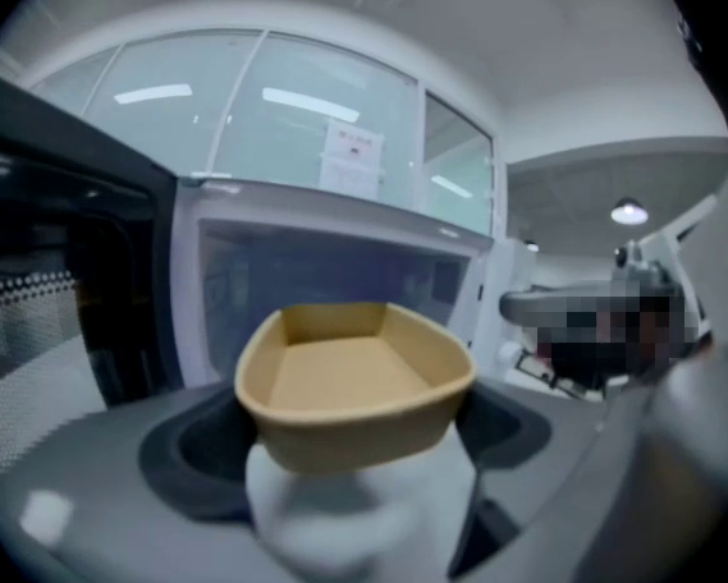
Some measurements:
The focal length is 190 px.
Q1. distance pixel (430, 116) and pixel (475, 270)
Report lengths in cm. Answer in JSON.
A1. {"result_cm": 154}

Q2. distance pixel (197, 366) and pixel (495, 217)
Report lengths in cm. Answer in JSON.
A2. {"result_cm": 193}

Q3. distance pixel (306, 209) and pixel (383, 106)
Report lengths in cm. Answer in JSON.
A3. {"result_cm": 128}

